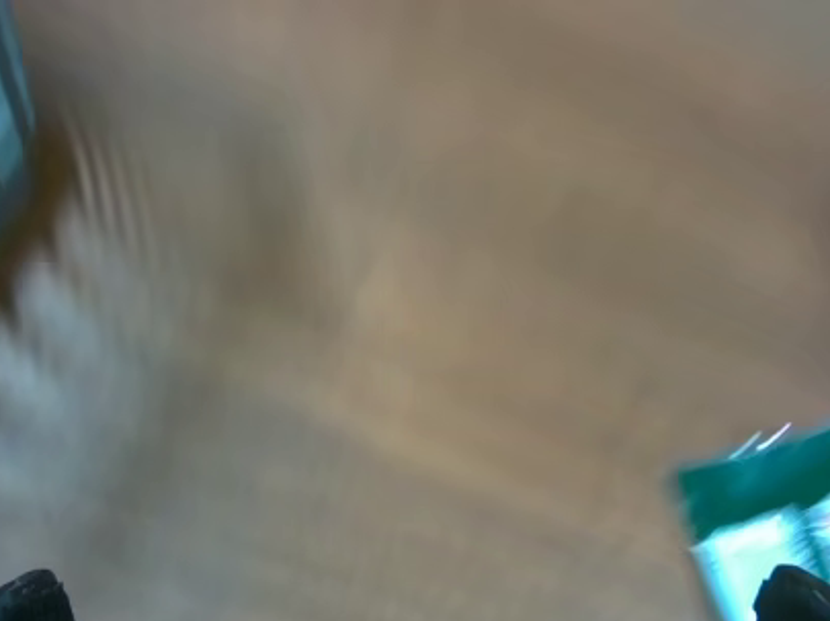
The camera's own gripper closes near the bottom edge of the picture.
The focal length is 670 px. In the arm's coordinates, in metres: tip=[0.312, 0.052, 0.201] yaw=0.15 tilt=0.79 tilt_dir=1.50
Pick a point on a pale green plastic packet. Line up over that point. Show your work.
Pale green plastic packet: at (796, 503)
Going straight down, the gripper lands at: (309, 588)
Offset right in the image ≈ 0.264 m
Offset up in the image ≈ 0.046 m
Image right, in the arm's axes = (cos(yaw), sin(yaw)) = (cos(0.15), sin(0.15)) = (0.989, 0.149)
Image up, in the arm's axes = (-sin(yaw), cos(yaw)) = (-0.149, 0.989)
Move = offset right × image right + offset up × image up = 0.264 × (0.989, 0.149) + 0.046 × (-0.149, 0.989) = (0.254, 0.085) m
Goal = tip + move = (0.312, 0.052) + (0.254, 0.085) = (0.566, 0.137) m
Distance to move = √(0.254² + 0.085²) = 0.268 m
Lined up already (within 0.02 m)? 0.268 ≥ 0.02, so no
